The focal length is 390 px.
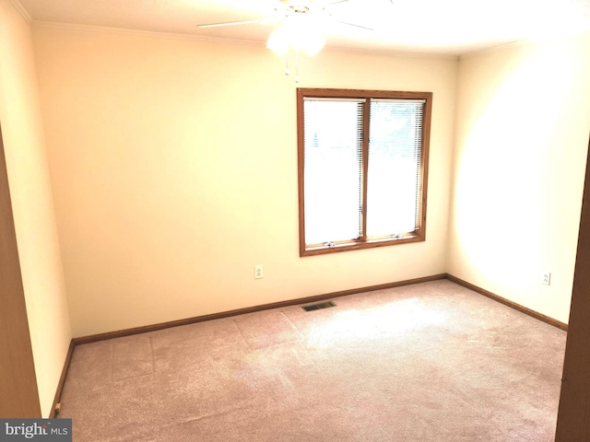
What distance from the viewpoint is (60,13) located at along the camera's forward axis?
245 centimetres

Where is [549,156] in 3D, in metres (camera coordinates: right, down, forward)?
(2.10, -0.53, 3.18)

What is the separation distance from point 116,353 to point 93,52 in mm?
2210

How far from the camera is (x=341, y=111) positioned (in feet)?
12.0

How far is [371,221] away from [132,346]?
249cm

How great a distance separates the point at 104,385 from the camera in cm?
252

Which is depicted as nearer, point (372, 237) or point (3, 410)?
point (3, 410)

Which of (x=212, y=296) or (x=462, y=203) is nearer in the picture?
(x=212, y=296)

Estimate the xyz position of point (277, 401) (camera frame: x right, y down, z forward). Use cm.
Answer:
(-10, 109, 233)

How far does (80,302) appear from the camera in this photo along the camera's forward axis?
9.93 feet

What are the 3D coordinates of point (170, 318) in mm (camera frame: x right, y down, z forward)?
(-1076, 837, 3326)

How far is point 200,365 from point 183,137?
5.75 feet

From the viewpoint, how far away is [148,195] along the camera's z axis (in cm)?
309

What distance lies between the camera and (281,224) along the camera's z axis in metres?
3.58

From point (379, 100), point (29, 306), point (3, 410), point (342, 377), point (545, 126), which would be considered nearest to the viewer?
point (3, 410)

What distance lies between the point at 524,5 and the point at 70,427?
360cm

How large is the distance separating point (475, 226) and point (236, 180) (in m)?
2.47

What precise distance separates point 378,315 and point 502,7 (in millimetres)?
2511

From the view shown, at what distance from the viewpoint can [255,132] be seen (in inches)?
132

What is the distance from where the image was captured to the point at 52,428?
1.77 metres

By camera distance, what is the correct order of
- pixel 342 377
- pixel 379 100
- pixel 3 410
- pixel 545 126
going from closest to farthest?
1. pixel 3 410
2. pixel 342 377
3. pixel 545 126
4. pixel 379 100

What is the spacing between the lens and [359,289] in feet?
13.2
